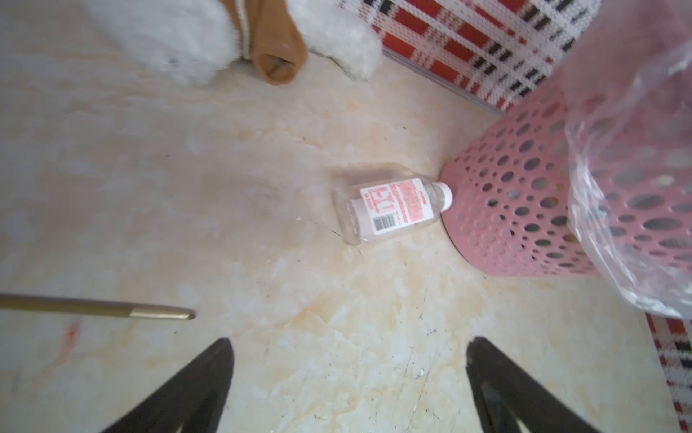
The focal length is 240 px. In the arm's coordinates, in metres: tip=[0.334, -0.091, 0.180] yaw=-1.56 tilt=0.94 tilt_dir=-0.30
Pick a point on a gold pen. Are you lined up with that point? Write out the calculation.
Gold pen: pixel (68, 305)
Going straight down, the gripper lands at: (284, 336)
Offset right in the image ≈ -0.163 m
Offset up in the image ≈ 0.023 m
Image right, in the arm's axes = (cos(yaw), sin(yaw)) = (cos(-1.56), sin(-1.56)) = (0.011, -1.000)
Image up, in the arm's axes = (-sin(yaw), cos(yaw)) = (1.000, 0.011)
Move = offset right × image right + offset up × image up = -0.163 × (0.011, -1.000) + 0.023 × (1.000, 0.011) = (0.021, 0.163) m
Goal = tip + move = (0.334, -0.091) + (0.021, 0.163) = (0.355, 0.072) m
Distance to move = √(0.021² + 0.163²) = 0.164 m
Lined up (within 0.02 m)? 0.164 ≥ 0.02, so no
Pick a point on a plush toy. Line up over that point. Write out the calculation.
Plush toy: pixel (183, 38)
Going straight down, the gripper lands at: (284, 336)
Offset right in the image ≈ -0.120 m
Offset up in the image ≈ 0.223 m
Image right, in the arm's axes = (cos(yaw), sin(yaw)) = (cos(-1.56), sin(-1.56)) = (0.011, -1.000)
Image up, in the arm's axes = (-sin(yaw), cos(yaw)) = (1.000, 0.011)
Move = offset right × image right + offset up × image up = -0.120 × (0.011, -1.000) + 0.223 × (1.000, 0.011) = (0.222, 0.122) m
Goal = tip + move = (0.334, -0.091) + (0.222, 0.122) = (0.556, 0.031) m
Distance to move = √(0.222² + 0.122²) = 0.253 m
Already lined up (within 0.02 m)? 0.253 ≥ 0.02, so no
